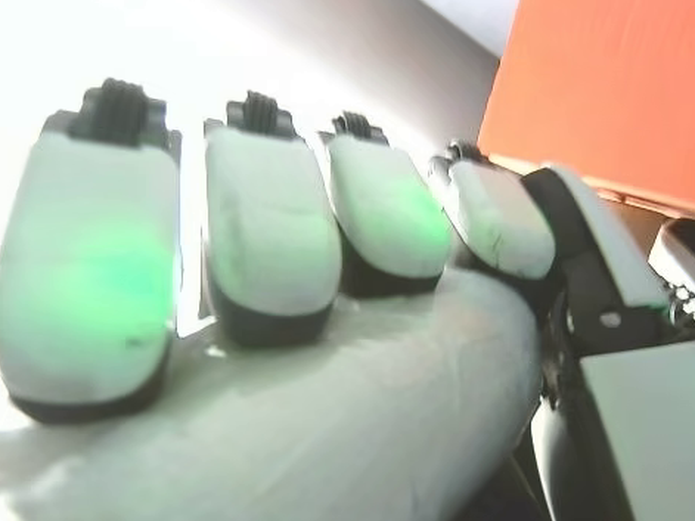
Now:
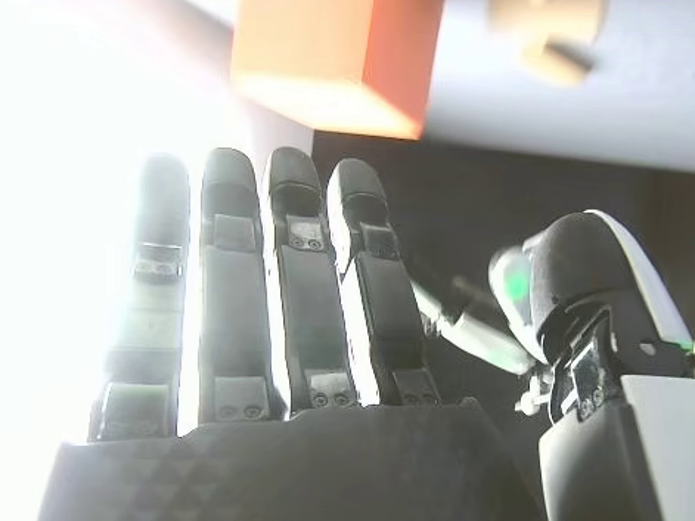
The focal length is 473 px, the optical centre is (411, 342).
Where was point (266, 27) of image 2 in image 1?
[538, 94]
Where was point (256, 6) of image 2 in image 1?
[523, 52]
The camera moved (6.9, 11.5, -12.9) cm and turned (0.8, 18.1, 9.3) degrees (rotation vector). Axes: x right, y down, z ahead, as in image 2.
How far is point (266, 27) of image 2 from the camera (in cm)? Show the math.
Same point in image 1: (538, 94)
Lens distortion: too large to triangulate
Estimated depth ≈ 27.9 cm
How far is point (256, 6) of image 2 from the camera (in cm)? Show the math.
Same point in image 1: (523, 52)
Lens distortion: too large to triangulate
Estimated depth ≈ 27.9 cm
